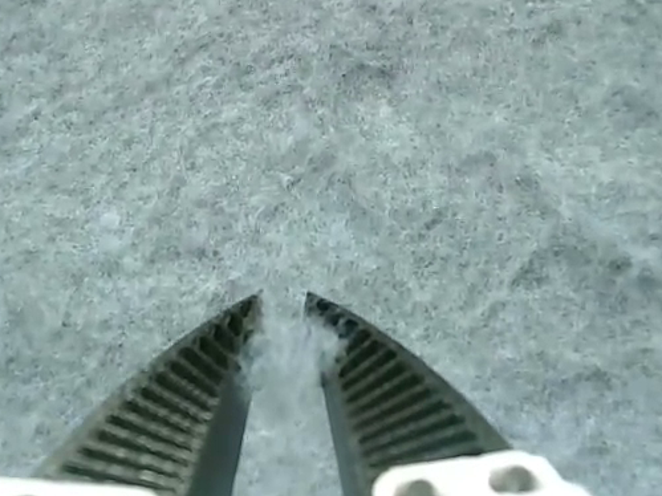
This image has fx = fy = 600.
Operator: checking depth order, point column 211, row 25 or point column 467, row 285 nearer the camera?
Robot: Point column 467, row 285.
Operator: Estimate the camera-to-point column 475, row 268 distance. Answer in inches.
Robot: 6.6 inches.
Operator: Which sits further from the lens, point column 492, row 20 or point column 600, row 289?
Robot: Point column 492, row 20.
